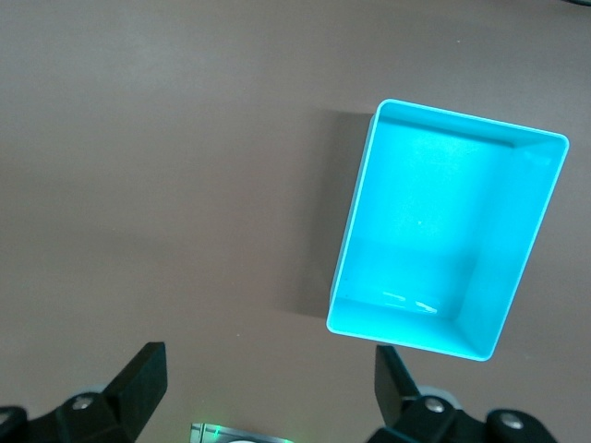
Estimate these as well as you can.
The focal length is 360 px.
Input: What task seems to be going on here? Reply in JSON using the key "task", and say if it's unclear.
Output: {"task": "unclear; an open gripper is held over a surface near an empty container"}
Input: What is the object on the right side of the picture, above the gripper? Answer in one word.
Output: Bin
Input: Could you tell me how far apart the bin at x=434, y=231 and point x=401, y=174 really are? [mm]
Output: It's about 106 millimeters.
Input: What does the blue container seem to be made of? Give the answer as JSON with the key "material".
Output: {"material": "plastic"}
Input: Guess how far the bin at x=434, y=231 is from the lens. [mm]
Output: I'd say 566 millimeters.
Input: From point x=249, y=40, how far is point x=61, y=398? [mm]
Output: approx 726 millimeters
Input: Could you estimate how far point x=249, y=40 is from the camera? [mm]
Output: 515 millimeters from the camera.
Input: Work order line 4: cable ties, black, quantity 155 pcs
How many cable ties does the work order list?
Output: The work order lists 155 pcs of cable ties.
